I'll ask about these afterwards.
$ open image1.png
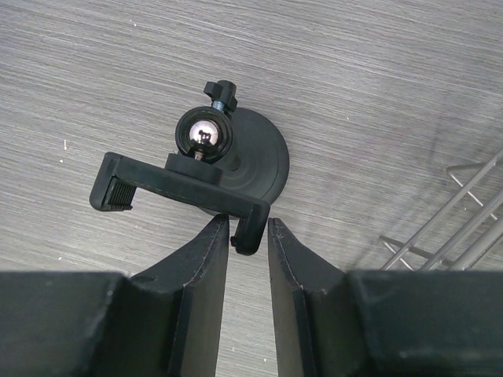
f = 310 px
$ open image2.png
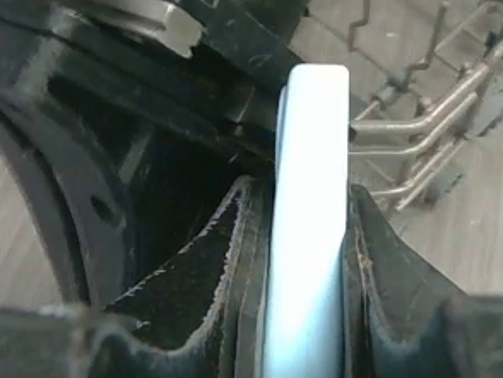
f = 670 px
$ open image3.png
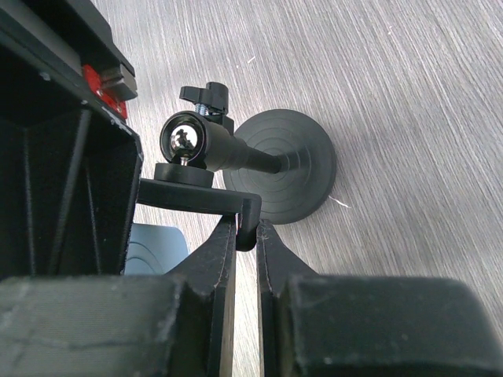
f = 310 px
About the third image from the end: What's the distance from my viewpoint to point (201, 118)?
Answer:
Point (201, 118) lies at roughly 0.139 m from the camera.
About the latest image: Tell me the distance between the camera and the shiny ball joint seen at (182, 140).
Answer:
From where the picture was taken, the shiny ball joint seen at (182, 140) is about 0.140 m away.
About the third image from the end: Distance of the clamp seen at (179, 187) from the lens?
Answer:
The scene depth at the clamp seen at (179, 187) is 0.127 m.
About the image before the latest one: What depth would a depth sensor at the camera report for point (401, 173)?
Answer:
From the lens, point (401, 173) is about 0.359 m away.
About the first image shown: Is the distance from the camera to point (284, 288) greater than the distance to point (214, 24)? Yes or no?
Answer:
No.
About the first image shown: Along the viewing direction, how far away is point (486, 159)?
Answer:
By my estimate, point (486, 159) is 0.313 m from the camera.
